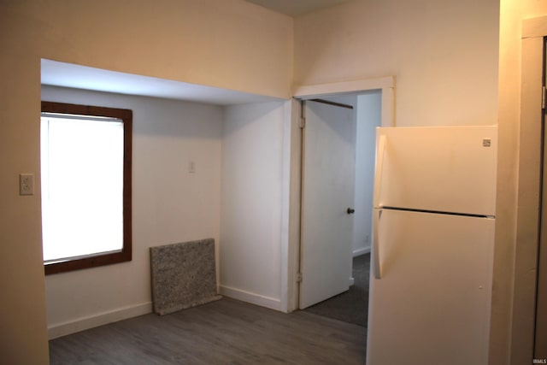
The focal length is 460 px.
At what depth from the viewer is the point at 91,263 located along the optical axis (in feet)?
12.2

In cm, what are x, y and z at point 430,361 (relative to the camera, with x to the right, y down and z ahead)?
(89, 102, 262)

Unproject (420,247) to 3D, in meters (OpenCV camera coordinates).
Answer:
(0.84, 0.37, 2.63)

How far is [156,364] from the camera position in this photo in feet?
10.2

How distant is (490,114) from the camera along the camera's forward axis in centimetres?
302

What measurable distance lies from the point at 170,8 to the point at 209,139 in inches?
64.3

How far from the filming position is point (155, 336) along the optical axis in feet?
11.8

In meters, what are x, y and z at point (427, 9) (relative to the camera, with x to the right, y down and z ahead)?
(1.10, -1.24, 3.29)

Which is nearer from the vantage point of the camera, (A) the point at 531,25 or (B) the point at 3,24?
(A) the point at 531,25

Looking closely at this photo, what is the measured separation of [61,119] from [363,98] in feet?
14.1

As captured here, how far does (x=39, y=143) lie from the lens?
8.39ft

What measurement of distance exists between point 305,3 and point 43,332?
3.03 metres

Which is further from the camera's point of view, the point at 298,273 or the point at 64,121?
the point at 298,273

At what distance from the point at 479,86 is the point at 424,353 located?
1742 millimetres

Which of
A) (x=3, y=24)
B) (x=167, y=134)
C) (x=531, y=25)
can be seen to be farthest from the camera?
(x=167, y=134)

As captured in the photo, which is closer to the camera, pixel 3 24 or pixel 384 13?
pixel 3 24

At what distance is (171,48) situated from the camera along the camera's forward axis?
3184mm

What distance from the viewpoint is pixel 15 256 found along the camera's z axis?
8.11 feet

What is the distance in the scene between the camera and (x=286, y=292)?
165 inches

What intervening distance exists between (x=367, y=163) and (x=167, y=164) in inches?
137

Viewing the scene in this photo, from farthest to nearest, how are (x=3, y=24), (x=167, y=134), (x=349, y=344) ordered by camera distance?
(x=167, y=134), (x=349, y=344), (x=3, y=24)

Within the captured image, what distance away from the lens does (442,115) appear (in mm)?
3215

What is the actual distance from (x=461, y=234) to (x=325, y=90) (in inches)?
72.6
